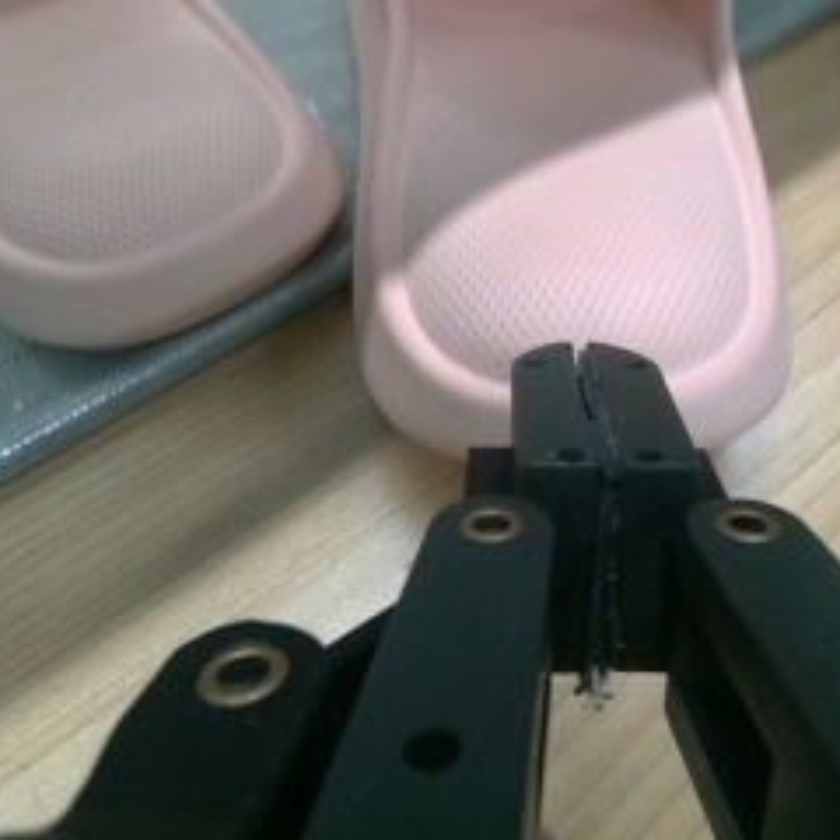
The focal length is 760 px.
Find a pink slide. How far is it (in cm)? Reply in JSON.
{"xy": [568, 201], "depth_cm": 15.4}
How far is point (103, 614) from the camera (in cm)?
15.0
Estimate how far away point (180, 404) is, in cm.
17.4
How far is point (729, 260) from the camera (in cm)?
14.8
